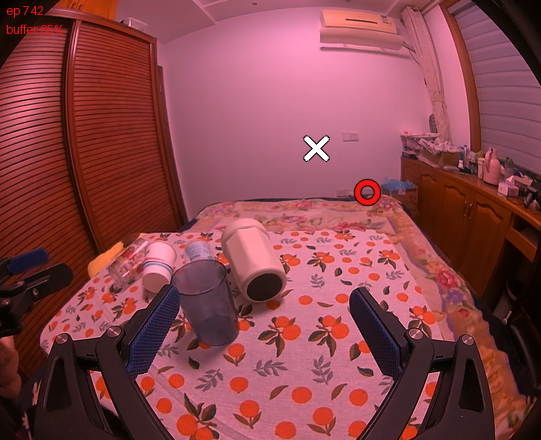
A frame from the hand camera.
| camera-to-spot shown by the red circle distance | 7.1 ft |
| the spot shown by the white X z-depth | 6.8 ft |
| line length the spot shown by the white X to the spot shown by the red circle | 2.4 ft |
